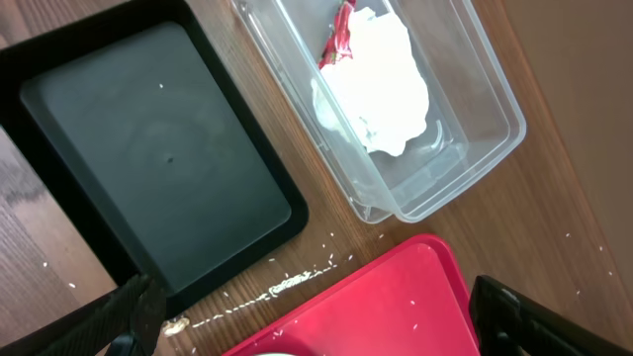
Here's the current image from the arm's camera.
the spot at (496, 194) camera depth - 46.1 centimeters
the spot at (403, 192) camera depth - 40.7 centimeters
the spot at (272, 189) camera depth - 36.2 centimeters
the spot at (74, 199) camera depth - 29.7 centimeters
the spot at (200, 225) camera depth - 34.0 centimeters
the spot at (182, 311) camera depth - 33.6 centimeters
